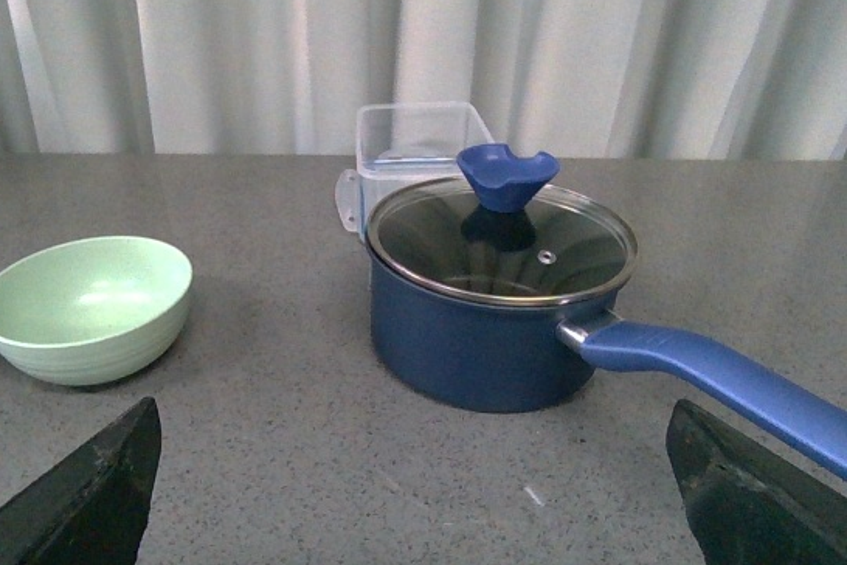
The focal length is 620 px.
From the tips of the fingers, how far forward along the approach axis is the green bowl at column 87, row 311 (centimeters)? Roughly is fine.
31 centimeters.
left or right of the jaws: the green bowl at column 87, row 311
Left.
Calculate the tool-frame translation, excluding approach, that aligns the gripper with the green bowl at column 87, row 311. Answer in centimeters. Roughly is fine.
Left: 21 centimeters; down: 18 centimeters.
